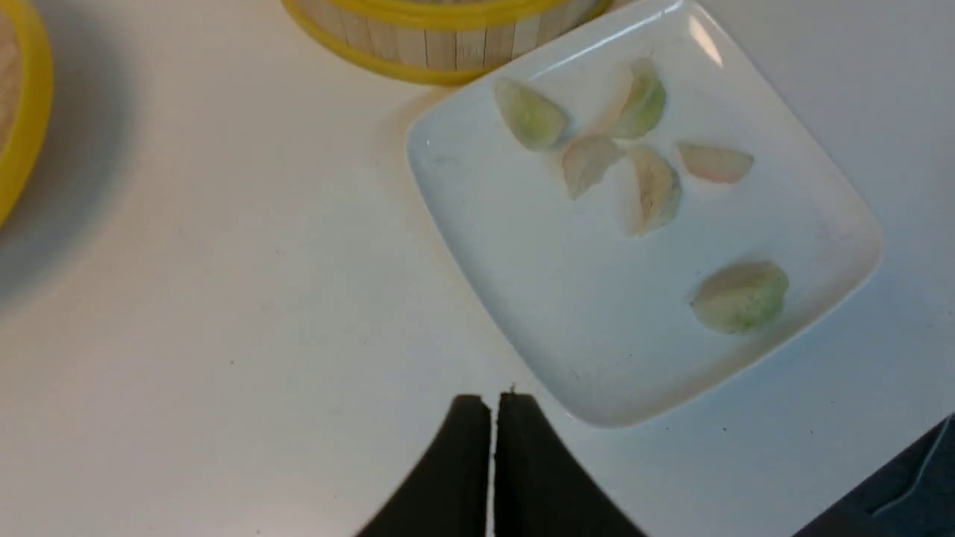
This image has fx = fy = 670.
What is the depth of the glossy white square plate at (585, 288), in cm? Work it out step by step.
Actual span ≈ 23.7 cm
Edge pixels: (538, 50), (748, 365)
Span in pixels = √((748 − 538)² + (365 − 50)²) = 379 px
Depth = focal length × actual span ÷ span in pixels = 670 × 23.7 ÷ 379 = 41.9 cm
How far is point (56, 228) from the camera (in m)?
0.404
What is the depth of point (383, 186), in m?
0.425
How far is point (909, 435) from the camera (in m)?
0.399
